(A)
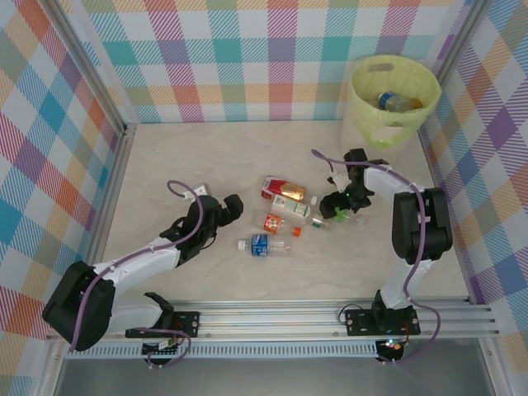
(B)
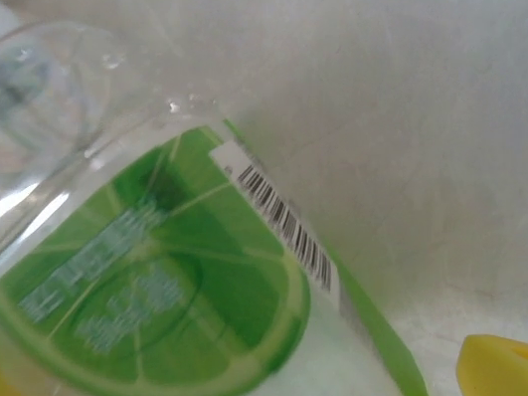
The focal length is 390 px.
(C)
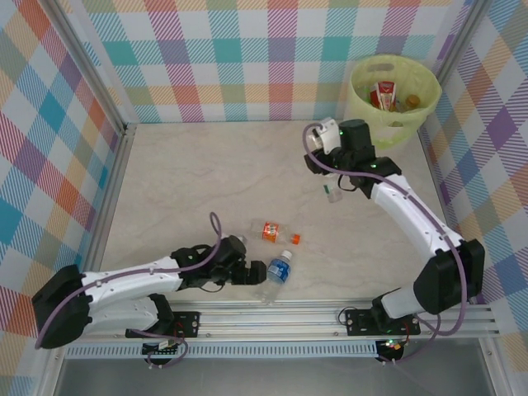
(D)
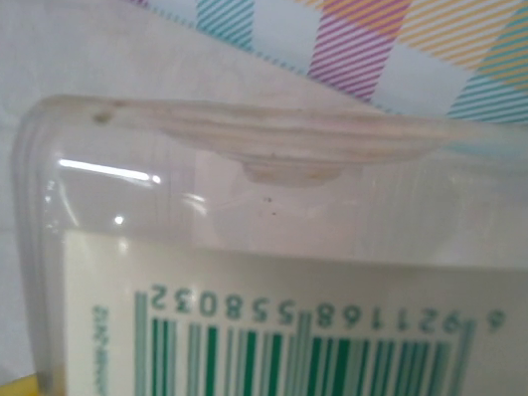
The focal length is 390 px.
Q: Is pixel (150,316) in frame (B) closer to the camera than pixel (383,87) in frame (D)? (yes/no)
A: Yes.
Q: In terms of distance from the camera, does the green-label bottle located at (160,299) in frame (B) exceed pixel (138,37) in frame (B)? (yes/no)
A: No.
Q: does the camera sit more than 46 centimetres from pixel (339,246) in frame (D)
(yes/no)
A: No.
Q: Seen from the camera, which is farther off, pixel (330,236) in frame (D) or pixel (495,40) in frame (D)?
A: Pixel (495,40) in frame (D).
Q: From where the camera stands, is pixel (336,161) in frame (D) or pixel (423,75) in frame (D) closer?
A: Pixel (336,161) in frame (D).
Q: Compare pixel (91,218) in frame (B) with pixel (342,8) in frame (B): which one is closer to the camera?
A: Pixel (91,218) in frame (B).
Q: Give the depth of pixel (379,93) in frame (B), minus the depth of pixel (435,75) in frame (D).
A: -33.6 centimetres.
